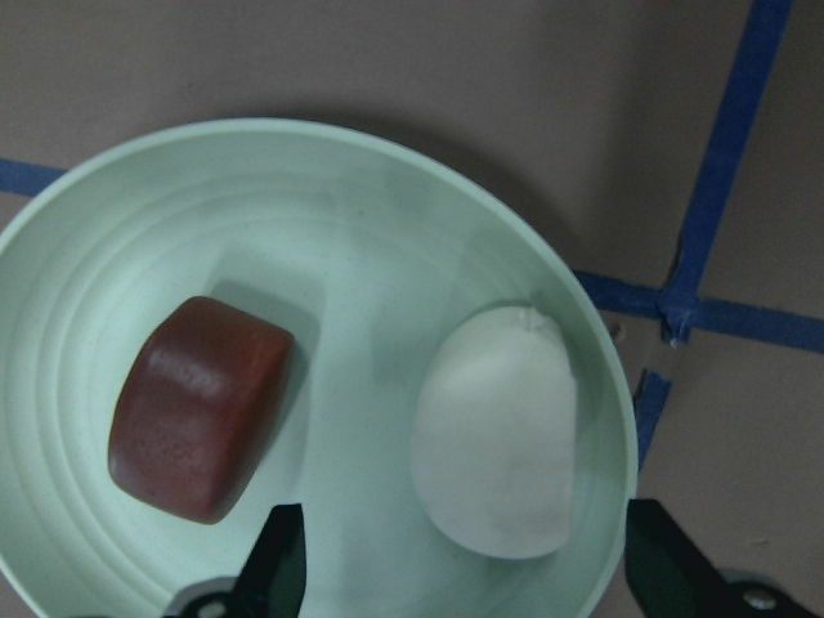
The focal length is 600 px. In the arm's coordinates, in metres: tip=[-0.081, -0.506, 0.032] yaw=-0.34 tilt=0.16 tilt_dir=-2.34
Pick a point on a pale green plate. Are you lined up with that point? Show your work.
Pale green plate: at (348, 207)
Going straight down, the gripper lands at: (461, 525)
Gap right in the image: about -0.031 m
Gap up in the image: about 0.082 m
Image right, in the arm's axes = (cos(yaw), sin(yaw)) = (cos(-0.34), sin(-0.34)) = (0.943, -0.333)
Image up, in the arm's axes = (-sin(yaw), cos(yaw)) = (0.333, 0.943)
Move = gap right * image right + gap up * image up = -0.031 * (0.943, -0.333) + 0.082 * (0.333, 0.943) = (-0.002, 0.088) m
Target = tip + move = (-0.081, -0.506) + (-0.002, 0.088) = (-0.083, -0.418) m
Distance to move = sqrt((-0.002)^2 + 0.088^2) = 0.088 m
Lined up (within 0.02 m)? 0.088 >= 0.02, so no
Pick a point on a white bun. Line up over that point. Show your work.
White bun: at (496, 431)
Going straight down, the gripper lands at: (461, 525)
Gap right in the image: about 0.010 m
Gap up in the image: about 0.027 m
Image right, in the arm's axes = (cos(yaw), sin(yaw)) = (cos(-0.34), sin(-0.34)) = (0.943, -0.333)
Image up, in the arm's axes = (-sin(yaw), cos(yaw)) = (0.333, 0.943)
Move = gap right * image right + gap up * image up = 0.010 * (0.943, -0.333) + 0.027 * (0.333, 0.943) = (0.018, 0.022) m
Target = tip + move = (-0.081, -0.506) + (0.018, 0.022) = (-0.063, -0.484) m
Distance to move = sqrt(0.018^2 + 0.022^2) = 0.028 m
Lined up before the move (within 0.02 m)? 0.028 >= 0.02, so no
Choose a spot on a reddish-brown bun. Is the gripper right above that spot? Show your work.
Reddish-brown bun: at (198, 404)
Going straight down, the gripper lands at: (461, 525)
Gap right in the image: about -0.067 m
Gap up in the image: about 0.036 m
Image right, in the arm's axes = (cos(yaw), sin(yaw)) = (cos(-0.34), sin(-0.34)) = (0.943, -0.333)
Image up, in the arm's axes = (-sin(yaw), cos(yaw)) = (0.333, 0.943)
Move = gap right * image right + gap up * image up = -0.067 * (0.943, -0.333) + 0.036 * (0.333, 0.943) = (-0.051, 0.056) m
Target = tip + move = (-0.081, -0.506) + (-0.051, 0.056) = (-0.132, -0.450) m
Distance to move = sqrt((-0.051)^2 + 0.056^2) = 0.076 m
Lined up (within 0.02 m)? 0.076 >= 0.02, so no
